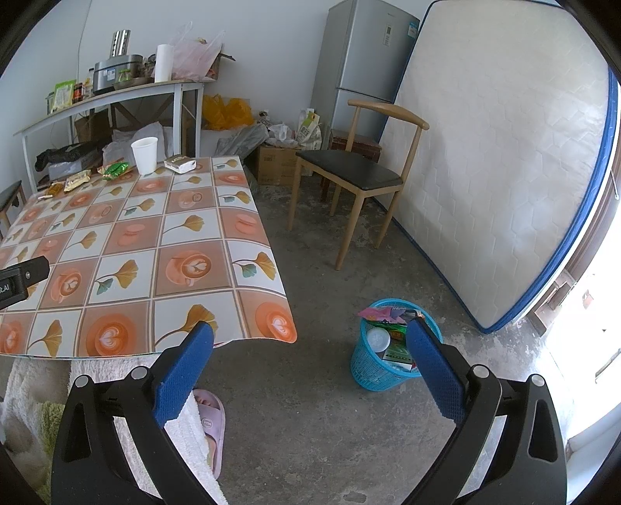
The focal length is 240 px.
The picture puts the surface at <115, 253> at a depth of 26.3 cm.
The surface at <303, 450> lies at roughly 48.0 cm from the camera.
Seen from the camera, the surface at <433, 201> lies at a depth of 121.6 cm.
